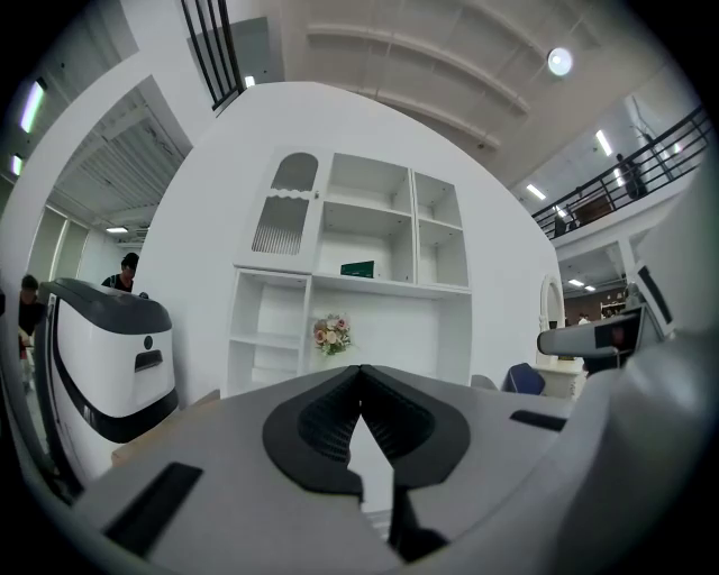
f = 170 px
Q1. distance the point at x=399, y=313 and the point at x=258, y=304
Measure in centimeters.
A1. 69.8

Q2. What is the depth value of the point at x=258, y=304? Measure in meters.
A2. 0.732

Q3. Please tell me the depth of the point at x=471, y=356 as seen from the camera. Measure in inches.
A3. 25.1

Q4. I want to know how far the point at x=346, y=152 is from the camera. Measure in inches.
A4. 28.5

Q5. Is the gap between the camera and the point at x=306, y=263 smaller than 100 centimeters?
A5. Yes

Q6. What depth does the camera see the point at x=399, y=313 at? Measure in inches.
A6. 34.1

